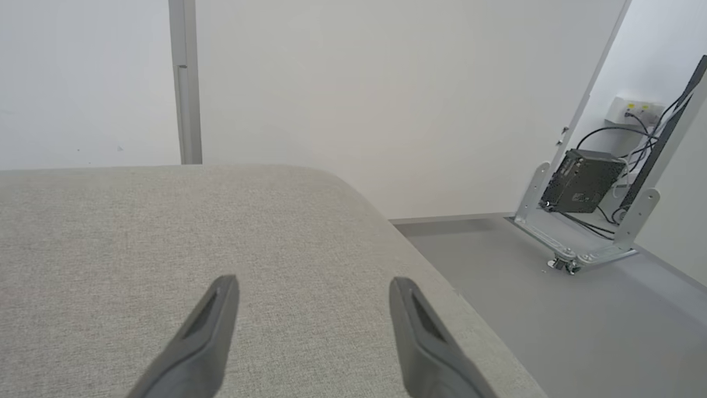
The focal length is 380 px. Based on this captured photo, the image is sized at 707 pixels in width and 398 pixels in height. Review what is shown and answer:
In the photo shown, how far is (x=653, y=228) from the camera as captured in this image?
1098 mm

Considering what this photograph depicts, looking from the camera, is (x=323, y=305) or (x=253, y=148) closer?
(x=323, y=305)

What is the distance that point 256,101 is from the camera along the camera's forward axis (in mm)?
711

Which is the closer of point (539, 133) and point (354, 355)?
point (354, 355)

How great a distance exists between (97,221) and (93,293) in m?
0.095

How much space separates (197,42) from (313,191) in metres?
0.357

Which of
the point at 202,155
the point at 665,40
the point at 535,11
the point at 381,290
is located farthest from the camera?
the point at 665,40

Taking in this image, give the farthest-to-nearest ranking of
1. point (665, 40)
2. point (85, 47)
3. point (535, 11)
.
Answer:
1. point (665, 40)
2. point (535, 11)
3. point (85, 47)

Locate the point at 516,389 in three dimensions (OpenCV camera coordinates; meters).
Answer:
(0.115, 0.135, 0.276)

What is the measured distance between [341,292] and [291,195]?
0.566ft

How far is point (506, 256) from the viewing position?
118.0 cm

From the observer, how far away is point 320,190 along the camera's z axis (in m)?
0.484

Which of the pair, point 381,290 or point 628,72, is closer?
point 381,290

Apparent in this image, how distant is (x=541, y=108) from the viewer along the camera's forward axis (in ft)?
3.312

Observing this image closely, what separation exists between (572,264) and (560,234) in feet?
0.543

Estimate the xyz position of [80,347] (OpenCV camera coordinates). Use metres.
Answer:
(-0.166, 0.091, 0.210)

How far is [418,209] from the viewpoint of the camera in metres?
1.035

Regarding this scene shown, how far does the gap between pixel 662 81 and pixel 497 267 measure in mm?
994

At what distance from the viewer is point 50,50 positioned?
1.686 feet

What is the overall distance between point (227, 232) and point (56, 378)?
0.585ft

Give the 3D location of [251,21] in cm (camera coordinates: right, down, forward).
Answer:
(-17.1, -29.7, 64.0)

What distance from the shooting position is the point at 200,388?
76 millimetres

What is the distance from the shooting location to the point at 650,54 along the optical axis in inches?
55.03
